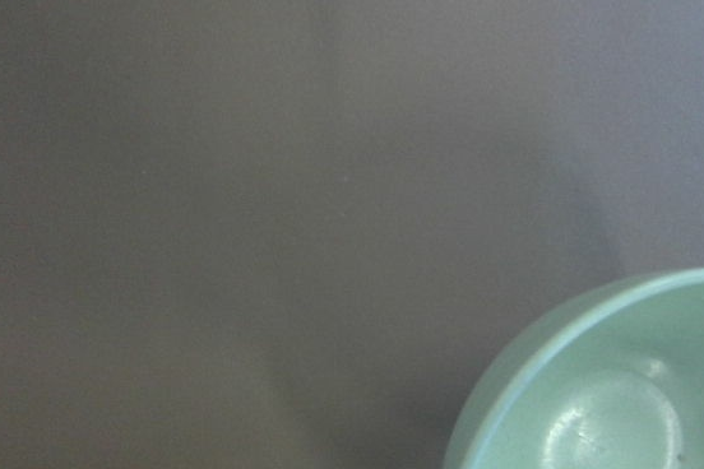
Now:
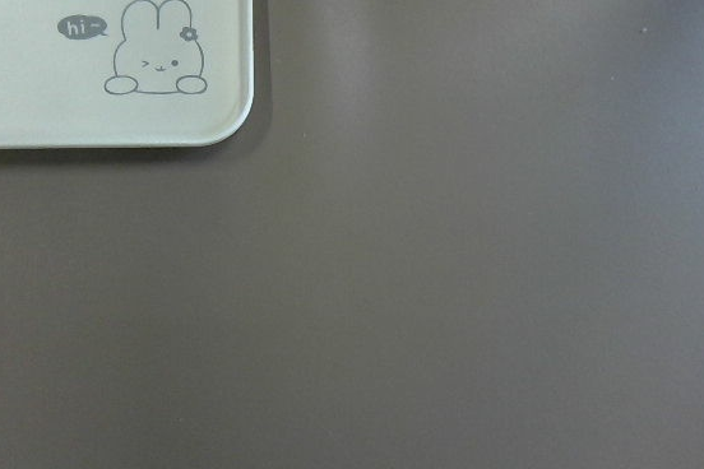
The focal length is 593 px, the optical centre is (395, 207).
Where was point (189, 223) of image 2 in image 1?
out of view
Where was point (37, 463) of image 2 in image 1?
out of view
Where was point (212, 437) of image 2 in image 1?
out of view
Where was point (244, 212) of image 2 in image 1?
out of view
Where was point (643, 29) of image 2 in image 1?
out of view
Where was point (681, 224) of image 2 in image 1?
out of view
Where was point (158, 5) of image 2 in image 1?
out of view
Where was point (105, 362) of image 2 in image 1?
out of view
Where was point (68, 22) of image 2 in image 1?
out of view
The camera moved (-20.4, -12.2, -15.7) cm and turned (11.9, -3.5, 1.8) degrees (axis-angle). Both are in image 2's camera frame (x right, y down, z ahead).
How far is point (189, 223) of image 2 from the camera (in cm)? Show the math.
Same point in image 1: out of view, so can't triangulate
Depth ≈ 35.0 cm
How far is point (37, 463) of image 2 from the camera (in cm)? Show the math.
Same point in image 1: out of view, so can't triangulate
Depth ≈ 31.9 cm
